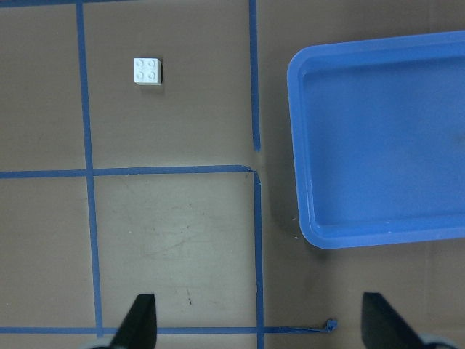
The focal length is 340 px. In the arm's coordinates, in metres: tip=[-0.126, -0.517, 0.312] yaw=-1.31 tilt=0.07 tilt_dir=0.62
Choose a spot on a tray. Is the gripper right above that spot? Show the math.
Tray: at (376, 105)
Where the gripper would land: (251, 206)
Error right in the picture ≈ 0.174 m
Error up in the picture ≈ 0.137 m
Picture right, in the arm's axes = (cos(yaw), sin(yaw)) = (cos(-1.31), sin(-1.31)) = (0.258, -0.966)
Picture up, in the arm's axes = (-sin(yaw), cos(yaw)) = (0.966, 0.258)
Move = error right * picture right + error up * picture up = 0.174 * (0.258, -0.966) + 0.137 * (0.966, 0.258) = (0.177, -0.133) m
New position = tip + move = (-0.126, -0.517) + (0.177, -0.133) = (0.051, -0.650) m
Distance to move = sqrt(0.177^2 + (-0.133)^2) = 0.221 m
Lined up (within 0.02 m)? 0.221 >= 0.02, so no
